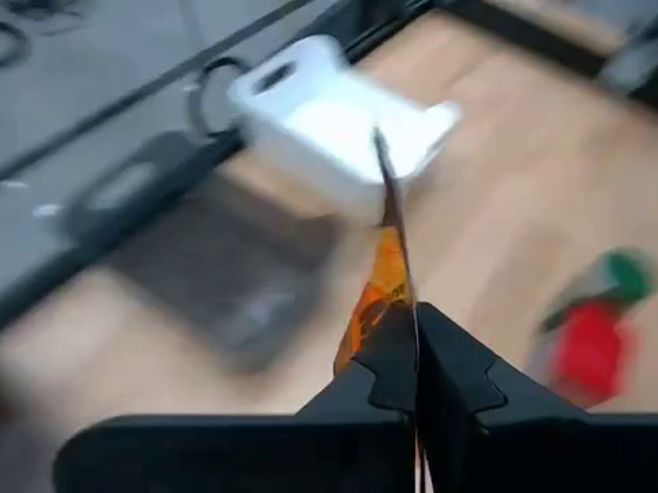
[request] Tell me the distance between the camera and point (108, 56).
[reply] 74.4 inches.
[request] Range to point (306, 206)?
[reply] 18.4 inches.
[request] Check whether the distance from the camera to point (572, 306) is below 18 inches. Reply YES or NO.
[reply] YES.
[request] Point (605, 58) or point (130, 327), which one's closer?
[reply] Point (130, 327).
[request] From point (306, 206), how far is point (572, 306)?
[reply] 10.6 inches.
[request] How far back from the lens is point (420, 43)?
[reply] 25.2 inches.
[request] Compute the depth of point (107, 306) in camera coordinates.
[reply] 15.8 inches.
